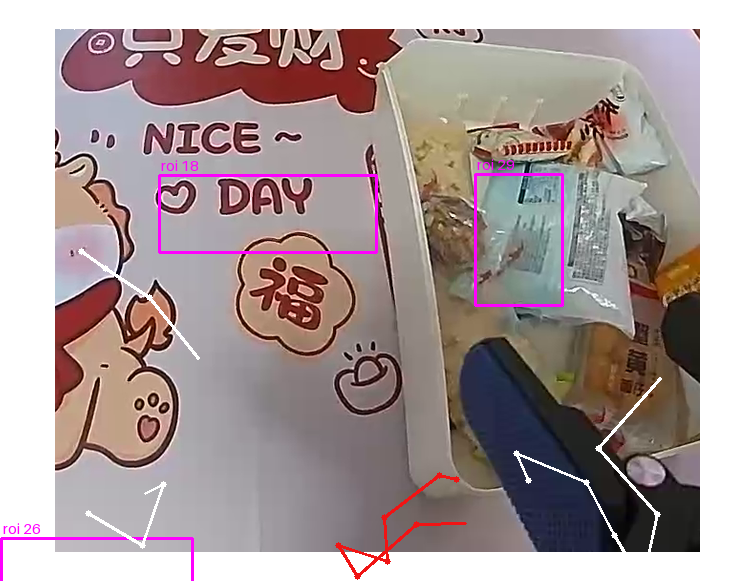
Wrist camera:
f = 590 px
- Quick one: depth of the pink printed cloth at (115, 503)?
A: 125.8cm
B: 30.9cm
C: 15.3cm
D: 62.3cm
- B
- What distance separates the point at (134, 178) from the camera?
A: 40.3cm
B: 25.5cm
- A
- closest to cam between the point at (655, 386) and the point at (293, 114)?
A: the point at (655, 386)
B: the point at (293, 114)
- A
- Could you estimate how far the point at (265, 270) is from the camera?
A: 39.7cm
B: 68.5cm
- A
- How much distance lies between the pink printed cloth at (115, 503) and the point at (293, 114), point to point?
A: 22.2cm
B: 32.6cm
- B
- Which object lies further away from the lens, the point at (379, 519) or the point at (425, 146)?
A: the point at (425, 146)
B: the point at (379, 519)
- A
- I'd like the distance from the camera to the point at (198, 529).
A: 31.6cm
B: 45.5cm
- A
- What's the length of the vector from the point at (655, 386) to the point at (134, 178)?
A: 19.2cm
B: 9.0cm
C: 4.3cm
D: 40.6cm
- D
